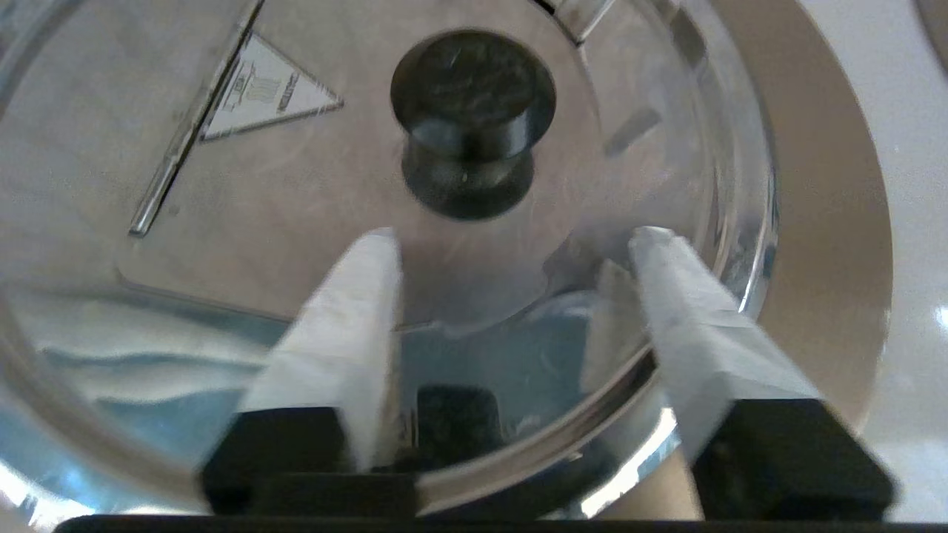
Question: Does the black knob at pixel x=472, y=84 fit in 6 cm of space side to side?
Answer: Yes

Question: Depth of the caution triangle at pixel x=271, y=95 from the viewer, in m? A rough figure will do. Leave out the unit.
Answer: 0.16

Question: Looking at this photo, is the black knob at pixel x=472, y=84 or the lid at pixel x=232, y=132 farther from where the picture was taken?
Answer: lid

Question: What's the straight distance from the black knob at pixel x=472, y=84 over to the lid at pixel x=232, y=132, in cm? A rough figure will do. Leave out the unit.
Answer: 8

